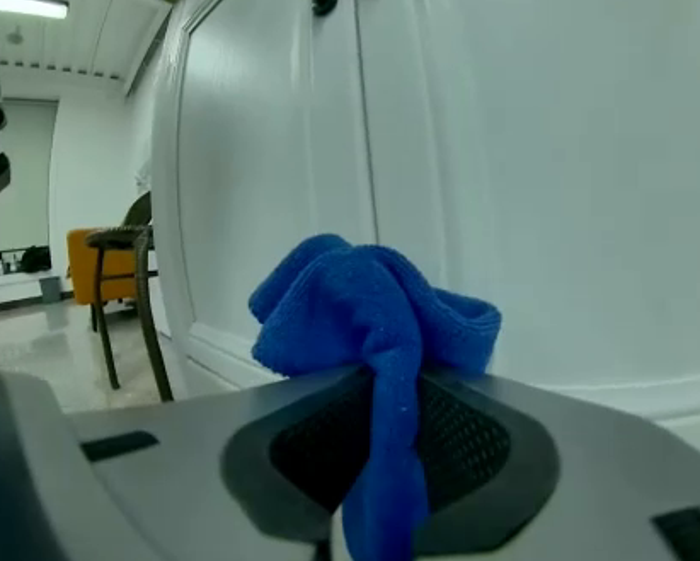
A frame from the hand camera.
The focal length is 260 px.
For the white doors near (603, 116) and point (189, 377), which is farther from the camera? point (189, 377)
How far is the blue cloth near (372, 319) from me, looking through this camera in millimeters? Leave out the unit. 103
Point (179, 104) or point (600, 145), farther from camera? point (179, 104)
What's the range from the camera to point (568, 324) in millimeters? Leave out the unit. 79
How much distance lies between the blue cloth near (372, 319) and the white doors near (603, 116), point to point in millimeters? Leave out the unit. 121
Give the depth of point (375, 347) relative to the camera. I need it in millimeters. Leave out the unit. 103
the camera and point (416, 77) more than 36 millimetres apart? (Y/N) Y
Judge whether point (423, 79) lies more than 200 millimetres away from the camera. (Y/N) N
